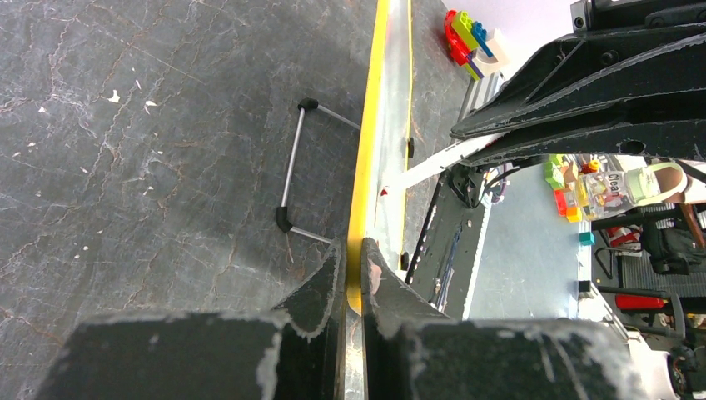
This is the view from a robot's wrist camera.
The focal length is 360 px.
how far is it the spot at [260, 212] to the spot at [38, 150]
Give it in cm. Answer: 16.5
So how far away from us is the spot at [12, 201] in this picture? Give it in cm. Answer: 22.7
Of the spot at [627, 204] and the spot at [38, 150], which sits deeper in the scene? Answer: spot at [627, 204]
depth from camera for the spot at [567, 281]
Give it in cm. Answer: 79.9
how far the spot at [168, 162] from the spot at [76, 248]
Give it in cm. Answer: 9.0
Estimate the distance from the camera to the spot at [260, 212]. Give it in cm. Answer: 34.0
